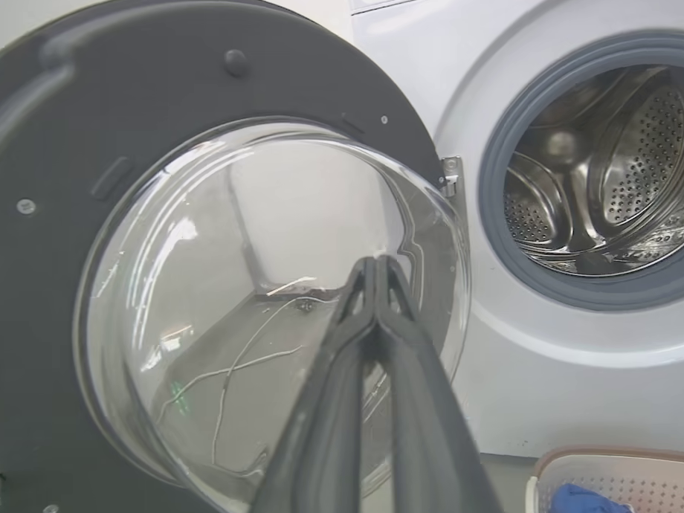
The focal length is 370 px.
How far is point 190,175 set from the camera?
0.228 meters

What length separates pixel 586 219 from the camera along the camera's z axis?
30.21 inches

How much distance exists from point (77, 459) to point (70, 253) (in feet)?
0.434

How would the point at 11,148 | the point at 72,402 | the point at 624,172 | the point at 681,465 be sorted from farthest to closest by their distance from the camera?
the point at 624,172
the point at 681,465
the point at 72,402
the point at 11,148

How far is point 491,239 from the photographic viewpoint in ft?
1.586

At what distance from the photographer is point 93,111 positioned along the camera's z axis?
208 millimetres

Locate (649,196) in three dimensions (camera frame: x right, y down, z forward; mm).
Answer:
(643, -125, 687)

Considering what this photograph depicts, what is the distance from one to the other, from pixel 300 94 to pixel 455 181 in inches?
9.71

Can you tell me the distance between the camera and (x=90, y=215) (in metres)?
0.218

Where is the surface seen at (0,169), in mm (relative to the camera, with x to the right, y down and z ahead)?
(-170, -44, 192)

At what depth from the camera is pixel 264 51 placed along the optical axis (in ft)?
0.845

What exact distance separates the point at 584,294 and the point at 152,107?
52.8 cm

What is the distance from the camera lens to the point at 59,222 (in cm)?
21.1

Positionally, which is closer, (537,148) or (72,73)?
(72,73)

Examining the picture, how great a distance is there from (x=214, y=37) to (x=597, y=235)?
2.809ft

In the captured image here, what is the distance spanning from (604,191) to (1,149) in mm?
914

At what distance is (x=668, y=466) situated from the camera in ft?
1.398

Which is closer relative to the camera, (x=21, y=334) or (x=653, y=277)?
(x=21, y=334)

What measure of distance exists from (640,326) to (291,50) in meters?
0.544

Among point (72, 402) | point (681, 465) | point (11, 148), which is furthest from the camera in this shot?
point (681, 465)

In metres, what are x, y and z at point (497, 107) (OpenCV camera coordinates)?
(0.187, -0.181, 0.419)

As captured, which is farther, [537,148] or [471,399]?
[537,148]

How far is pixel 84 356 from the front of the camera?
228 mm
